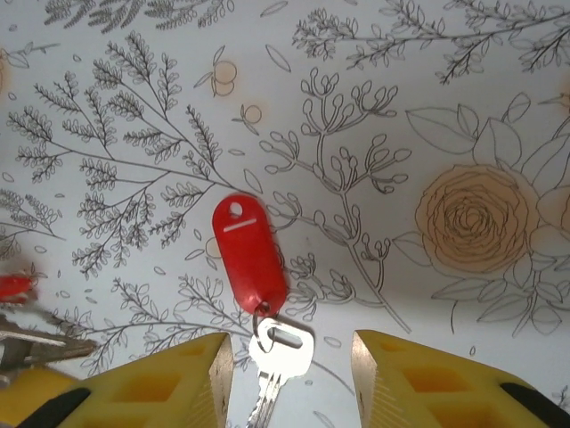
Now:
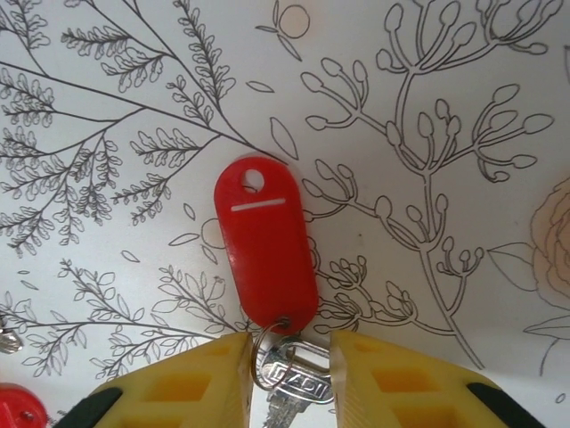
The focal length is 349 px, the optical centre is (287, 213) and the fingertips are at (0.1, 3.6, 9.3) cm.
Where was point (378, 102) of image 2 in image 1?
[306, 153]
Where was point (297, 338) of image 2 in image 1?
[274, 320]
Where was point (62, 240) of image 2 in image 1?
[115, 264]
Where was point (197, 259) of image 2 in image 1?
[203, 267]
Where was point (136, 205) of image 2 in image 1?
[164, 234]
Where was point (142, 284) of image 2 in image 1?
[167, 291]
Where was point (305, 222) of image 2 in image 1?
[271, 233]
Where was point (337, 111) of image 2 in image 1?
[282, 161]
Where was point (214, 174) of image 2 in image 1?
[211, 208]
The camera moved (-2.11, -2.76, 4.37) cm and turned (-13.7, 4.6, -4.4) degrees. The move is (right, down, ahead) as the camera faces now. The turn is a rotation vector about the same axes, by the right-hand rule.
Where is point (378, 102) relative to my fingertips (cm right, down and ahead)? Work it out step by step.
Same point in image 1: (306, 153)
Lens distortion: small
Without the rotation = (306, 153) rotated by (13.7, -4.6, 4.4) degrees = (286, 63)
Disparity in x = 286 - 378 = -92 px
Pixels from centre = 286 - 287 = -1 px
Depth = (focal length × move right - pixels from centre × move ahead) / disparity = (349 × (-2.11) - (-1) × 4.37) / (-92) = (-736.39 - (-4.37)) / (-92) = -732.02 / (-92) = 8.0 cm
Right of the camera = (x - centre x) × depth / focal length = (378 - 287) × 8.0 / 349 = 2.1 cm
Down from the camera = (y - centre y) × depth / focal length = (102 - 213) × 8.0 / 349 = -2.5 cm
From the fingertips = (right, down, depth) - fingertips = (2.1, -2.5, 8.0) - (0.1, 3.6, 9.3) = (2.0, -6.1, -1.3) cm
Between the fingers? no
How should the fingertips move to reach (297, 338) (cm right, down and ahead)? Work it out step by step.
Same point in image 1: (274, 320)
Lens distortion: small
Without the rotation = (274, 320) rotated by (13.7, -4.6, 4.4) degrees = (242, 232)
Disparity in y = 232 - 338 = -106 px
Pixels from centre = 232 - 213 = 19 px
Depth = (focal length × move down - pixels from centre × move ahead) / disparity = (349 × (-2.76) - 19 × 4.37) / (-106) = (-963.24 - 83.03) / (-106) = -1046.27 / (-106) = 9.9 cm
Right of the camera = (x - centre x) × depth / focal length = (297 - 287) × 9.9 / 349 = 0.3 cm
Down from the camera = (y - centre y) × depth / focal length = (338 - 213) × 9.9 / 349 = 3.5 cm
From the fingertips = (right, down, depth) - fingertips = (0.3, 3.5, 9.9) - (0.1, 3.6, 9.3) = (0.2, -0.1, 0.6) cm
Between the fingers? maybe
